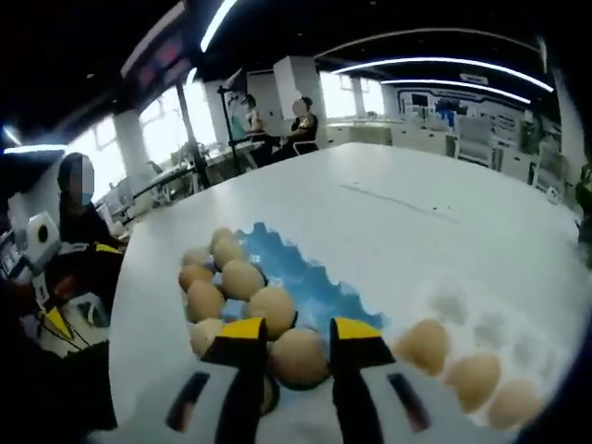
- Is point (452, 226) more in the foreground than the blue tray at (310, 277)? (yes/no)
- No.
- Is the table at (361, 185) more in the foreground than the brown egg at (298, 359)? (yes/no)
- No.
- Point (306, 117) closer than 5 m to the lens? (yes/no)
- Yes.
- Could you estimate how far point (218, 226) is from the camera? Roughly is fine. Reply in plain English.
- The camera sees point (218, 226) at a depth of 0.40 m.
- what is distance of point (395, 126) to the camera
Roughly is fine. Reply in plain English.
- Point (395, 126) is at a depth of 2.17 m.
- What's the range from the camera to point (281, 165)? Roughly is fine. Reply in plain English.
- Point (281, 165) lies at roughly 0.78 m from the camera.
